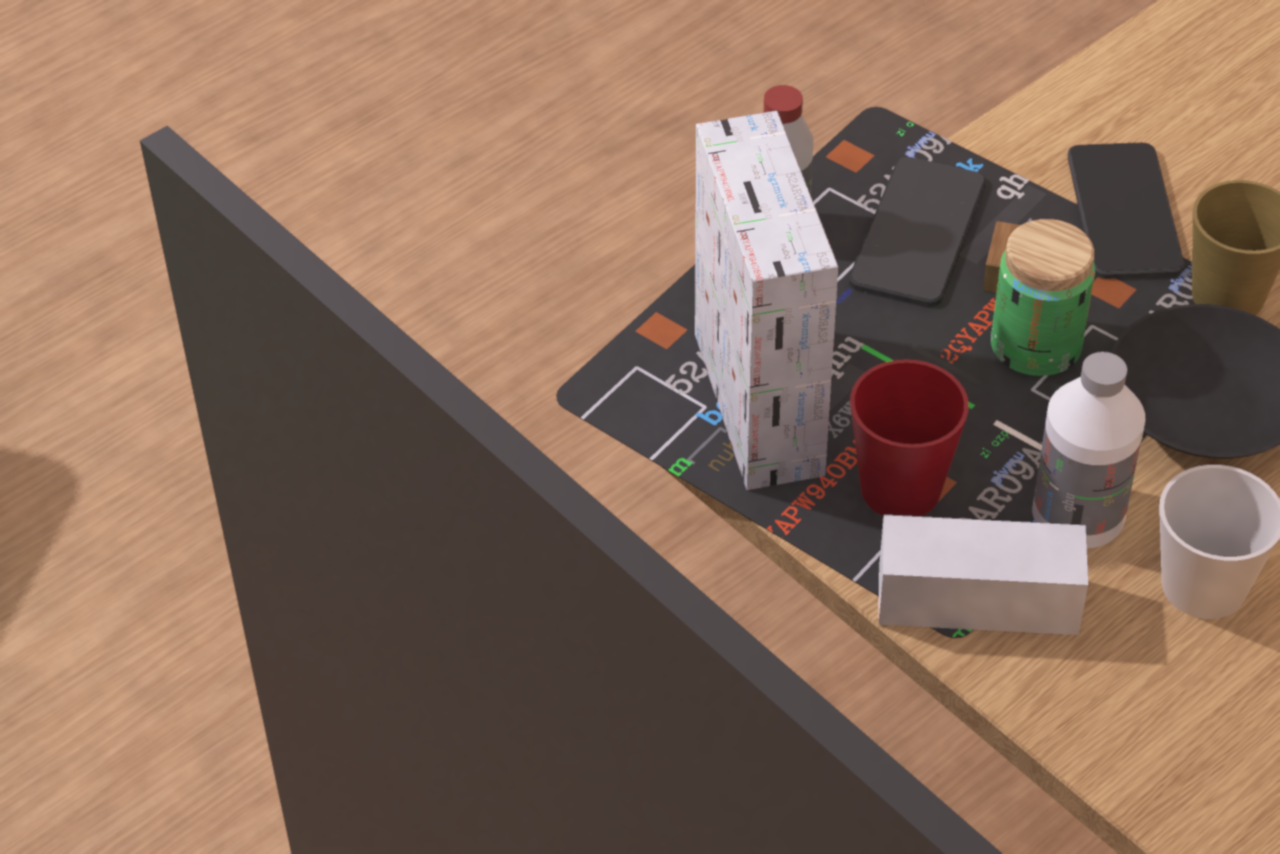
Input: State how much farther from the camera the phone @ (x=1125, y=210) is than the box @ (x=763, y=298). Tell me briefly.
Output: 0.33 m, approximately.
Input: Compute the norm of the vector from the block @ (x=982, y=575) to the box @ (x=763, y=298). Tell me briefly.
Output: About 0.24 m, straight-line.
Input: In the actual world, the point at (x=1268, y=213) is how far from the cup @ (x=1215, y=527)? Tell me briefly.
Output: Somewhere around 0.29 m.
Input: How far does the point at (x=756, y=251) sit from the phone @ (x=1125, y=210)? Tell me briefly.
Output: Around 0.45 m, point to point.
Input: Checking: how far is the point at (x=587, y=765) from my camera right now? Tell me briefly.
Output: It's 1.50 m away.
Input: Any idea how far the point at (x=199, y=321) is from the point at (x=641, y=367)? Tell me briefly.
Output: About 0.47 m.
Input: how far is the point at (x=587, y=765) from the point at (x=903, y=221) in real life
Tell me briefly.
Output: Approximately 0.73 m.
